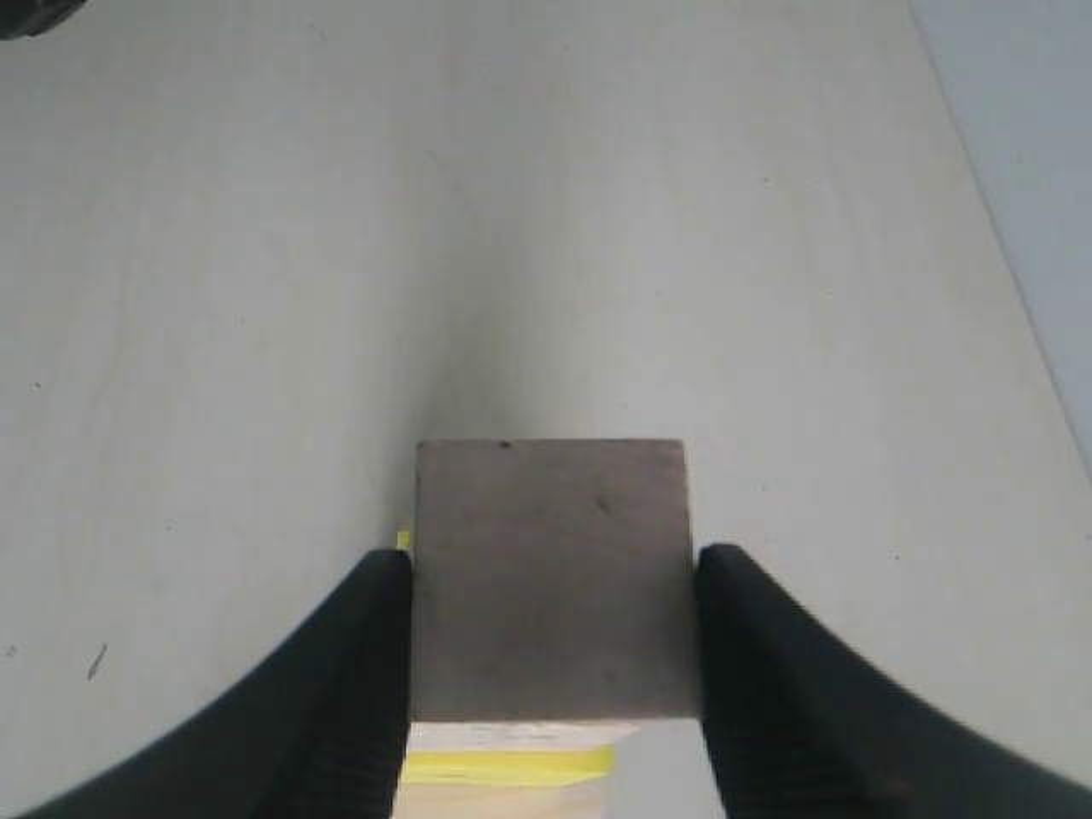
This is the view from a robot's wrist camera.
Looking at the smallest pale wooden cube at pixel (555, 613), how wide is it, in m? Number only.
0.037
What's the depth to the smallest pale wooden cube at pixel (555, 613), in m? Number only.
0.099
